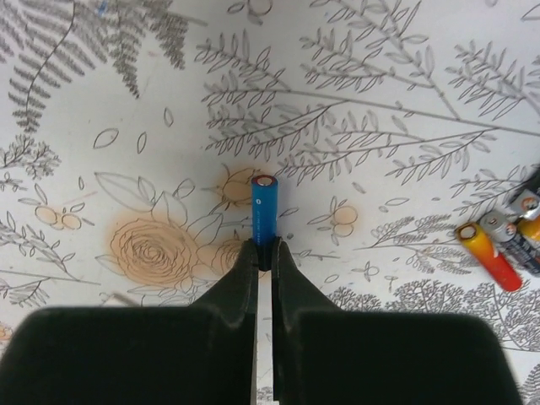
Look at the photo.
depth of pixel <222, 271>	16 cm
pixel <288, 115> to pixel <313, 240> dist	6 cm
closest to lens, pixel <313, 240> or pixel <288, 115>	pixel <288, 115>
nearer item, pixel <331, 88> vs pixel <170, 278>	pixel <331, 88>
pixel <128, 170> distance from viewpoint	13 cm
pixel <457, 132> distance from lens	12 cm
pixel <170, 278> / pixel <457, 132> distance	14 cm
